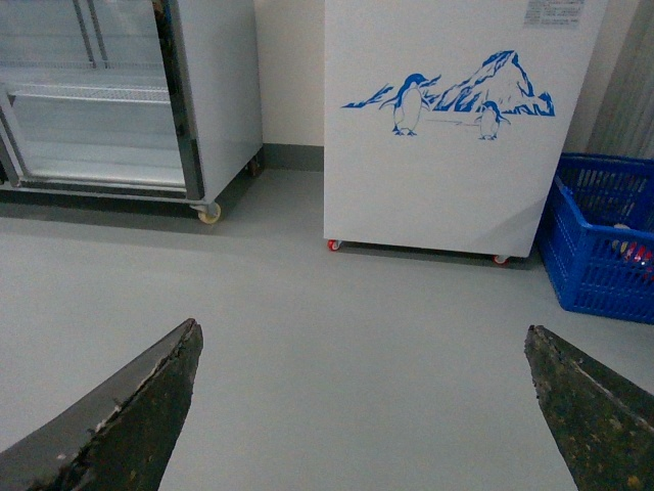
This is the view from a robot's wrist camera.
**At what distance from the camera does the point at (599, 406) appear? (Unit: cm)**
About 7.6 centimeters.

**Along the viewing direction, how far away is the point at (96, 404)? (Unit: cm)**
The depth is 6.9 centimeters.

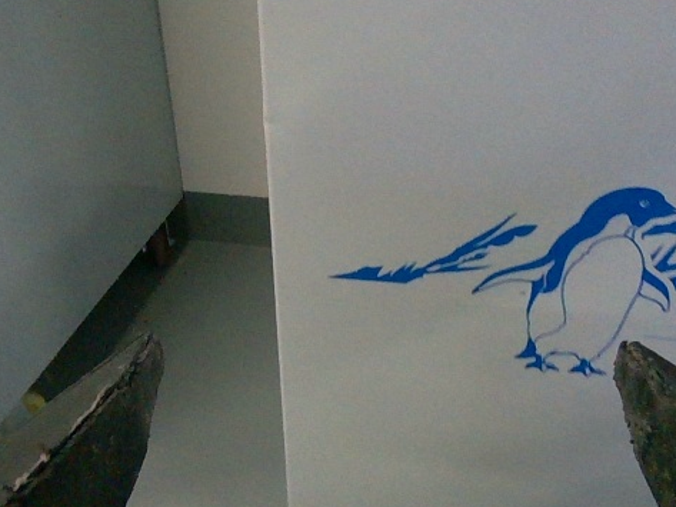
**At what distance from the camera does the point at (440, 213) appear? (Unit: cm)**
About 27.8 centimeters.

**Along the viewing direction, how far away is the point at (518, 80)? (Unit: cm)**
The depth is 23.9 centimeters.

